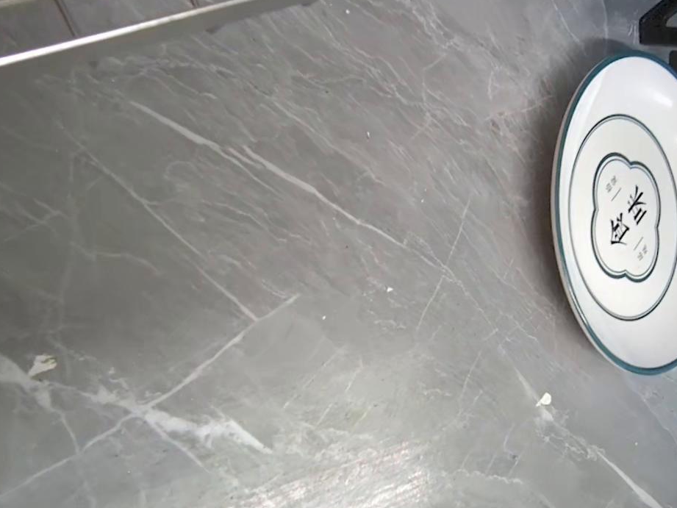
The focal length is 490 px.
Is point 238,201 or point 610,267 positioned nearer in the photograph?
point 238,201

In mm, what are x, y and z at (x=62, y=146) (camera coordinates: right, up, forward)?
(-91, 33, 194)

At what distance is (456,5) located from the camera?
0.889 feet

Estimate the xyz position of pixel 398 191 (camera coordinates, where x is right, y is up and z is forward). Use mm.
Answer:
(31, 28, 248)

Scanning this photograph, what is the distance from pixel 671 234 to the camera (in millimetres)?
348

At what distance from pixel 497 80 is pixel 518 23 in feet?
0.131

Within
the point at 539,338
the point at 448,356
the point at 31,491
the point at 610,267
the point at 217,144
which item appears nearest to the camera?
the point at 31,491

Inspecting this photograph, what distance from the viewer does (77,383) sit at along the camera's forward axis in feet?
0.620

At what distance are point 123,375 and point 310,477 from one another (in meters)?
0.085

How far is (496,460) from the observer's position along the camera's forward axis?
26.2 centimetres

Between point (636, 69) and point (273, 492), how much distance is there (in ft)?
1.097

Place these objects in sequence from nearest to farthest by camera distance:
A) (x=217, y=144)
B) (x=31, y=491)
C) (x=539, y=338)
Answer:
(x=31, y=491)
(x=217, y=144)
(x=539, y=338)

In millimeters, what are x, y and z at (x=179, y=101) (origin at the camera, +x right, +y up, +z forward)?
(-58, 53, 210)

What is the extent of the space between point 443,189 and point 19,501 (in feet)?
0.684

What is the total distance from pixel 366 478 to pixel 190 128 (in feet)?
0.528

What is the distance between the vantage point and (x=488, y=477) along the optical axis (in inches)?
10.20

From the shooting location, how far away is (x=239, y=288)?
21.3cm

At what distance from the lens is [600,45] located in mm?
322

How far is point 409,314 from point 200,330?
0.316 feet

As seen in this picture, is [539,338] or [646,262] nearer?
[539,338]

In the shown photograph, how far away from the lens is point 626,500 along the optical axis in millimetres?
308

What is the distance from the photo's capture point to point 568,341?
0.292 meters
